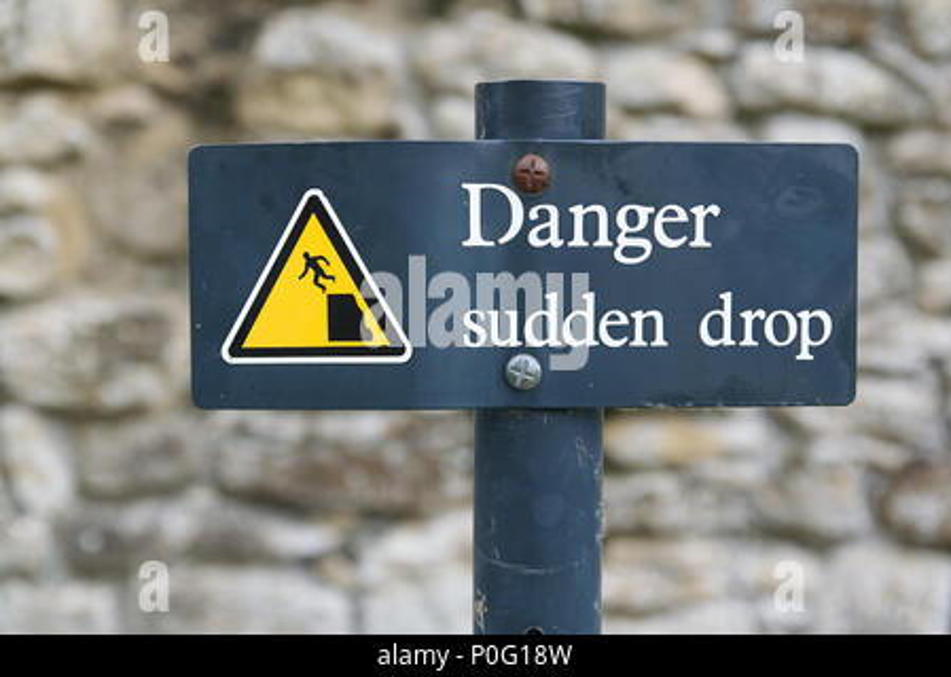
Tell me the distance between the camera and the yellow warning triangle at 316,301. Reply in plain English. Around 58.4 cm.
Tell me the distance between the camera and the metal pole at 536,445. Reply in plain English. Around 59.0 cm.
Tell me the distance between the camera and the metal sign at 522,276. Reply in plain English. Around 57.9 cm.
